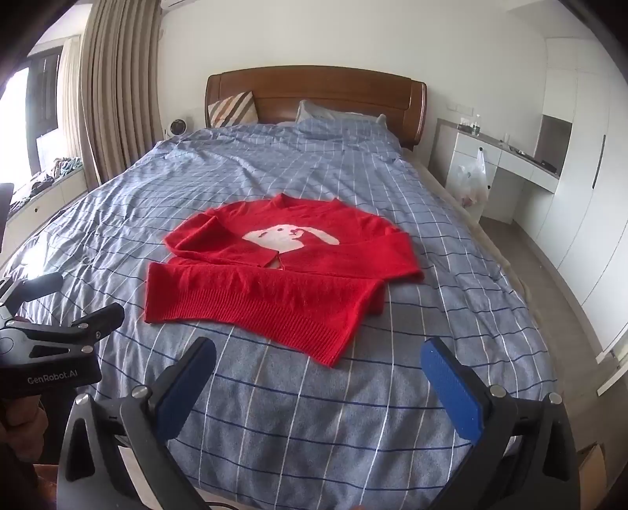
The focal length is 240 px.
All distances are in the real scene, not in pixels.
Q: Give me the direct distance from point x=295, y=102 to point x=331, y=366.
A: My estimate is 194.7 cm.
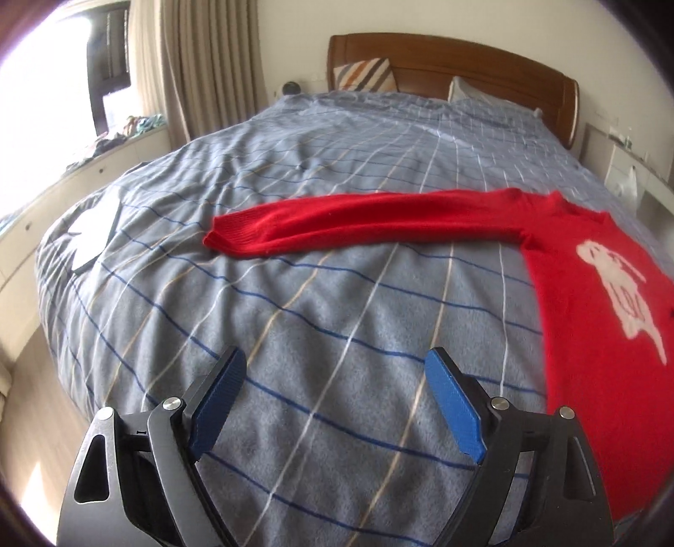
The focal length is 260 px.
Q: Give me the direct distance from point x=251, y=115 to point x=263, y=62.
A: My estimate is 55.1 cm.
